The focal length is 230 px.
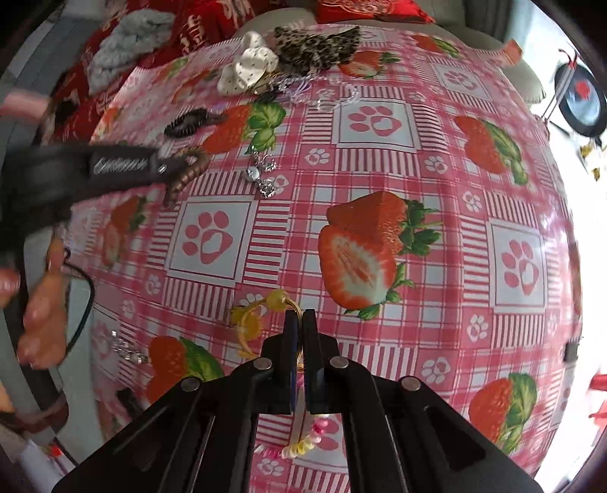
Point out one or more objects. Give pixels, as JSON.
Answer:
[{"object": "yellow beaded bracelet", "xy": [265, 307]}]

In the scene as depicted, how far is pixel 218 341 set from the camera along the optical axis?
152 mm

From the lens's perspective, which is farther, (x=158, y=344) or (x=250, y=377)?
(x=158, y=344)

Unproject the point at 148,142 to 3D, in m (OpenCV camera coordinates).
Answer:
(-0.200, -0.156, 0.238)

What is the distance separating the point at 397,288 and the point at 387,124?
0.469 feet

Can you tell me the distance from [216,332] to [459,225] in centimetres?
19.1

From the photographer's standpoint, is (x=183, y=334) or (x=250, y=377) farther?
(x=183, y=334)

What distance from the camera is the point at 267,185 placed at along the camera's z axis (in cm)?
17.4

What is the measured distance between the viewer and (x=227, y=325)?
154mm

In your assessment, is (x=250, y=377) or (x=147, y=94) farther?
(x=147, y=94)

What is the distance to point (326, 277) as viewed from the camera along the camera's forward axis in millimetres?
149

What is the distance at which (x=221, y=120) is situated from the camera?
21.2cm

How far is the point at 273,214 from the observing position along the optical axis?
169 mm

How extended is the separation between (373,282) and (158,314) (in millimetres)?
170

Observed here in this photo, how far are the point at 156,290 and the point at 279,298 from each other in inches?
4.37

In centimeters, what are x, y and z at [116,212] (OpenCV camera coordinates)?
(-21.6, -5.5, 21.4)

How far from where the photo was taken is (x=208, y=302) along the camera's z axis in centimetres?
16.1

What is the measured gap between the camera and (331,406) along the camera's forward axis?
6.6 centimetres
